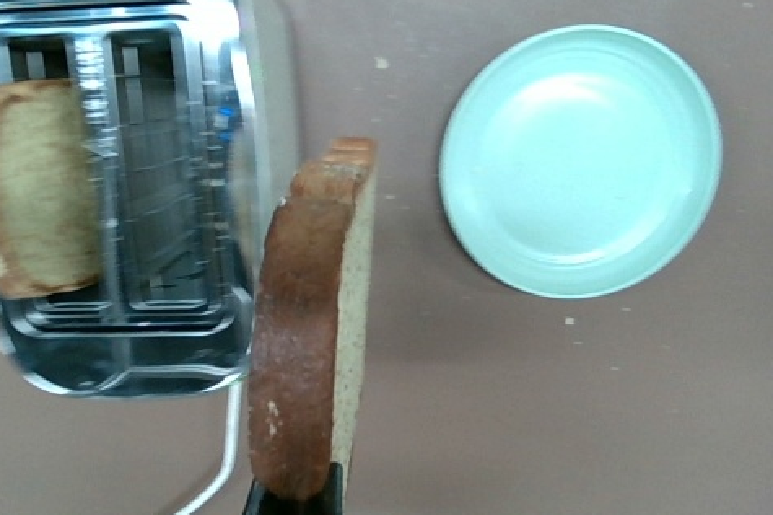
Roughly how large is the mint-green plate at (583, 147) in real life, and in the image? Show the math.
Real size ~ 20.0 cm
Opposite edges: (441, 162), (720, 162)
Size in the image = 720 - 441 = 279 px
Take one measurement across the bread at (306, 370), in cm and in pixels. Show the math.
Real size ~ 8.4 cm
Opposite edges: (297, 499), (321, 159)
Size in the image = sqrt((321 - 297)**2 + (499 - 159)**2) = 341 px
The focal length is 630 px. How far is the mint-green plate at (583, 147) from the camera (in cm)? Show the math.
Distance = focal length * real size / size in the image = 630 * 20.0 / 279 = 45.2 cm
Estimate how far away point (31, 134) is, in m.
0.30
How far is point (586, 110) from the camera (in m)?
0.47
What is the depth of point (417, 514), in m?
0.57
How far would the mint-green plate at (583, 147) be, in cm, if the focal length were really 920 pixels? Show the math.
Distance = focal length * real size / size in the image = 920 * 20.0 / 279 = 65.9 cm
